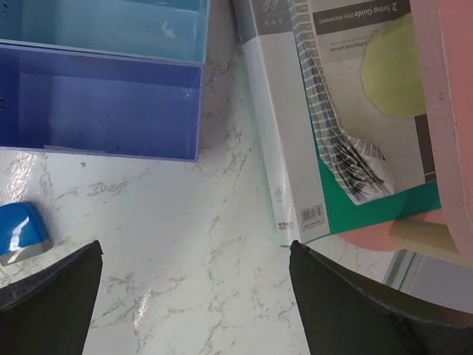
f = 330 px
the violet-blue bin @ <84, 102> offset from gripper (L/R): Left by 10.4 cm
the green-rimmed flat tray @ <371, 209> side relative to gripper (left/right): Right
TCP to the violet-blue bin @ <84, 102> along tool axis: 19.5 cm
range to the green-rimmed flat tray @ <371, 209>: 32.3 cm
